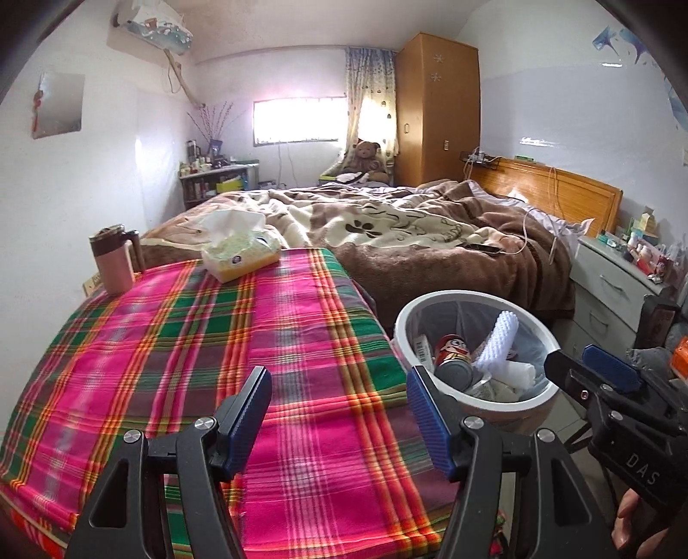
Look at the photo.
> Which sits further from the lens, the spot at pixel (292, 130) or the white round bin seen at (471, 402)?
The spot at pixel (292, 130).
> What is the true 3D distance from the spot at pixel (559, 285) to the plaid-covered table seen at (194, 344)?
Approximately 1063mm.
> Range to the red cartoon can seen at (452, 357)?
Approximately 298mm.
> If I drew a straight line from the red cartoon can seen at (452, 357) to the brown blanket seen at (409, 232), how long would it be?
Approximately 698mm.
